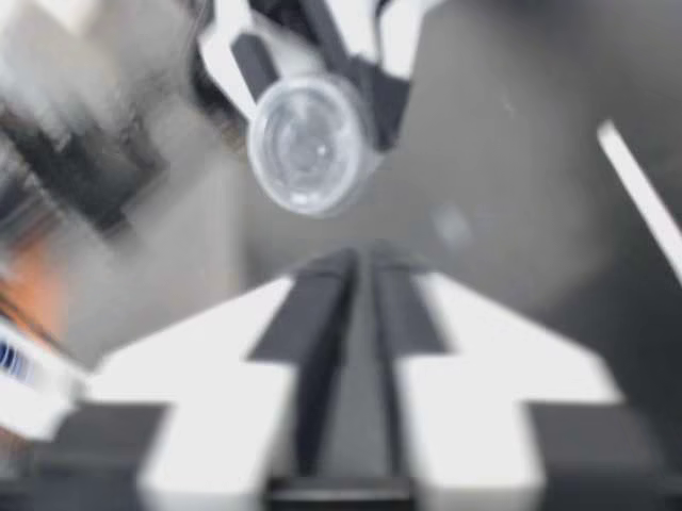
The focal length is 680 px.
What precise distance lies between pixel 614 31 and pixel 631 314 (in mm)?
197

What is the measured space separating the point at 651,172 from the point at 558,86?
0.348ft

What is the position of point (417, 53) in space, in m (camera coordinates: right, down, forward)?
(0.068, -0.182, 0.583)

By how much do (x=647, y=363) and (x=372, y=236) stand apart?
236 millimetres

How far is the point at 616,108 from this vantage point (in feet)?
1.258

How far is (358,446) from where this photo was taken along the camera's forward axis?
39.9 centimetres

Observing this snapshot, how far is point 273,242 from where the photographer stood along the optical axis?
0.599 m

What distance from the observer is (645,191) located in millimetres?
342

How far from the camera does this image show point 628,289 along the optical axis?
1.055 feet

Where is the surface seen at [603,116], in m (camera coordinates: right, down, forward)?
(0.152, -0.085, 0.388)

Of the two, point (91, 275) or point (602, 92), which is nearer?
point (602, 92)

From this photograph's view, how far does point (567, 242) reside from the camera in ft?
1.191

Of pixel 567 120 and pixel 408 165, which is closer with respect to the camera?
pixel 567 120

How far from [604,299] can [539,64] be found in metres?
0.193

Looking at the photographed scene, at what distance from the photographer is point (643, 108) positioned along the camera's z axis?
1.214 feet

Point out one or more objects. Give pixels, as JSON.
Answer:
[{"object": "cup", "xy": [313, 144]}]

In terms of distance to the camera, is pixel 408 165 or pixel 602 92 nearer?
pixel 602 92

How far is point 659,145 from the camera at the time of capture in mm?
350
